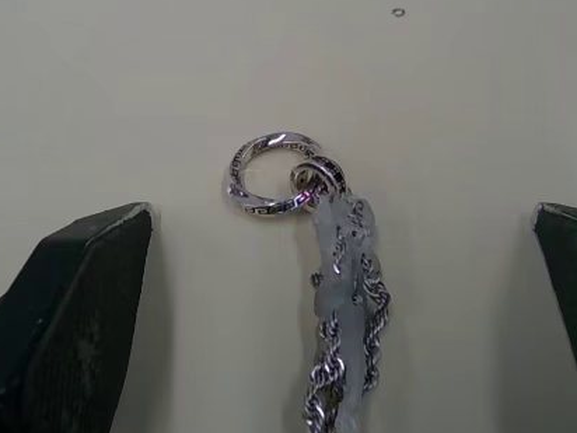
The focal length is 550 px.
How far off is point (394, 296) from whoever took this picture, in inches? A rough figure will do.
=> Approximately 4 inches.
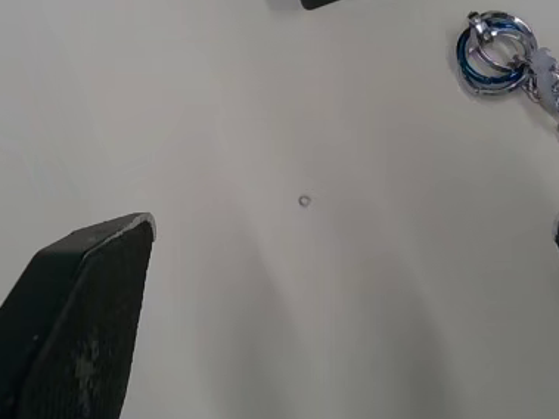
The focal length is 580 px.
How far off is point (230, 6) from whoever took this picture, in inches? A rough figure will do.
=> Approximately 7 inches.
